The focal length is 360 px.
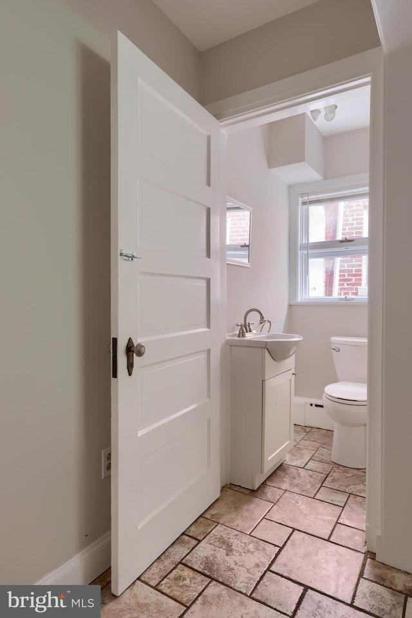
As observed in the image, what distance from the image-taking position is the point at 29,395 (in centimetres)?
122

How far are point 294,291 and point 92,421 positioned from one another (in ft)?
8.11

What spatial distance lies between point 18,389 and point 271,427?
4.91 feet

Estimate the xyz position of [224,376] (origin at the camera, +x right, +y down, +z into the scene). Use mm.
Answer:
(114, 403, 2180)

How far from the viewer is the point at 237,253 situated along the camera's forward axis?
2572 millimetres

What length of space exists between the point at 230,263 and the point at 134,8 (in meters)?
1.42

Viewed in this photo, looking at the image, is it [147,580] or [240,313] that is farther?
[240,313]

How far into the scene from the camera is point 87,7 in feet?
4.64

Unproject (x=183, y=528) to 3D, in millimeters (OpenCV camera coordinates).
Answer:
(-109, 1047, 1733)

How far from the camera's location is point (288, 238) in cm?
349

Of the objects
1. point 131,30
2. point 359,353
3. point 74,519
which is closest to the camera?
point 74,519

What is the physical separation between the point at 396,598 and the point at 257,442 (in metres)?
0.91

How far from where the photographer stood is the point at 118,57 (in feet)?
4.33

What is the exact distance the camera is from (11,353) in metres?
1.16

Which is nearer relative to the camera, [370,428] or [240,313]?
[370,428]

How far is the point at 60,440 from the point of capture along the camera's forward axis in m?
1.33

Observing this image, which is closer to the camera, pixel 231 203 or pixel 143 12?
pixel 143 12

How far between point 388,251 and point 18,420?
61.2 inches

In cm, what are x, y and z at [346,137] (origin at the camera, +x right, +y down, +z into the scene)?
(124, -151, 320)

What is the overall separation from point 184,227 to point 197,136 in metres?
0.50

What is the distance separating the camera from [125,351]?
136 centimetres

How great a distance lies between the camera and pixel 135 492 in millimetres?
1429

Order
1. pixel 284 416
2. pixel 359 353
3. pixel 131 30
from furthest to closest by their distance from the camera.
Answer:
1. pixel 359 353
2. pixel 284 416
3. pixel 131 30
